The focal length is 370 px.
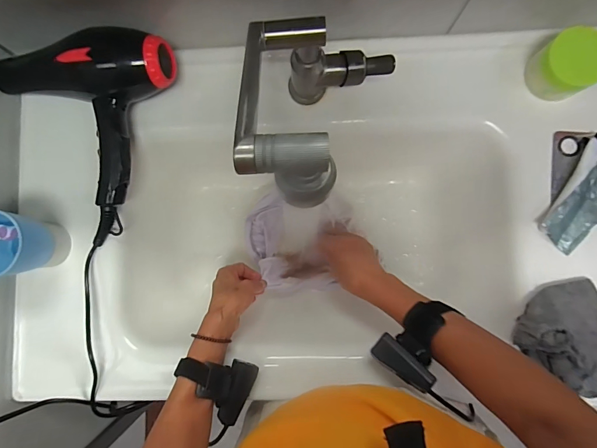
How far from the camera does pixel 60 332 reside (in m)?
0.48

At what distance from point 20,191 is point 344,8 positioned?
0.50 meters

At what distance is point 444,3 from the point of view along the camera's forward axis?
1.459 feet

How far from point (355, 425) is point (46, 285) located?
42.0 centimetres

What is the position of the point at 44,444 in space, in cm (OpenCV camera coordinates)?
(-37.9, 32.8, 52.4)

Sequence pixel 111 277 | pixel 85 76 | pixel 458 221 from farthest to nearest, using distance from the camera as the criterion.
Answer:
pixel 458 221 > pixel 111 277 > pixel 85 76

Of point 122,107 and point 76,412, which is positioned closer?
point 122,107

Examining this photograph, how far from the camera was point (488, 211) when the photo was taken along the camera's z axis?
20.44 inches

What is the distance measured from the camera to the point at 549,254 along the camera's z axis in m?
0.48

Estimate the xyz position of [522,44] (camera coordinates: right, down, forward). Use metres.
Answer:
(0.282, -0.227, 0.477)

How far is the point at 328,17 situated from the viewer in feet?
1.60

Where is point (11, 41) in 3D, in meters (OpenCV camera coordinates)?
(-0.382, -0.243, 0.467)

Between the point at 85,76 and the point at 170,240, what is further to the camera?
the point at 170,240

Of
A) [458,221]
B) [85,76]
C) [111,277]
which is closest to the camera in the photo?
[85,76]

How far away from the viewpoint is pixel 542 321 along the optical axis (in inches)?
17.33

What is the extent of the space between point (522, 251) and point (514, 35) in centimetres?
27.4

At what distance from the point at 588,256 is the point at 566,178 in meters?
0.10

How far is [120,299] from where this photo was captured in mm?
495

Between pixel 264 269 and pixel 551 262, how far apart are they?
37.7 cm

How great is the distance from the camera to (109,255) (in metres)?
0.48

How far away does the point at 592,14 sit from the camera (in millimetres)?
479

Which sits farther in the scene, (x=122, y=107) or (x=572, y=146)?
(x=572, y=146)

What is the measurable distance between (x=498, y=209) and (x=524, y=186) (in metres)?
0.04
